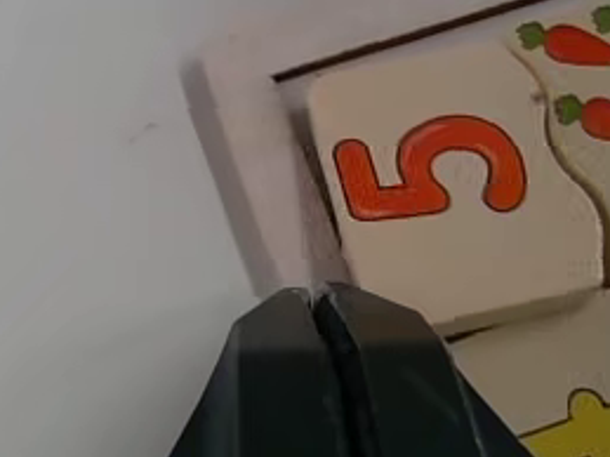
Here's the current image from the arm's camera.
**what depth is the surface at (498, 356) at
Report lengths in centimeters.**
Close to 10.6 cm.

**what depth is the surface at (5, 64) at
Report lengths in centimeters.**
Close to 12.0 cm.

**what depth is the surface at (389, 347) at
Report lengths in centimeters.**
Close to 8.4 cm.

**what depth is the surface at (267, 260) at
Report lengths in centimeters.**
Close to 11.0 cm.

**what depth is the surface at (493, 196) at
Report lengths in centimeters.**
Close to 11.3 cm.

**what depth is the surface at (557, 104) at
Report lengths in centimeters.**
Close to 11.8 cm.

